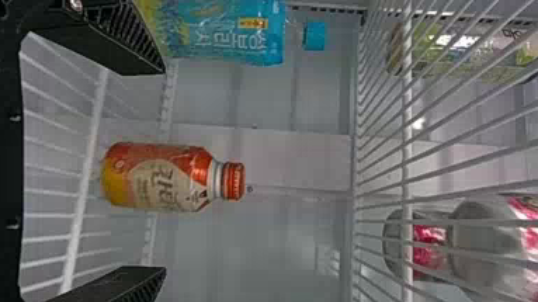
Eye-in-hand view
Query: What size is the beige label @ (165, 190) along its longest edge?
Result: about 6.7 cm
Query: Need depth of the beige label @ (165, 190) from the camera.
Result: about 28.0 cm
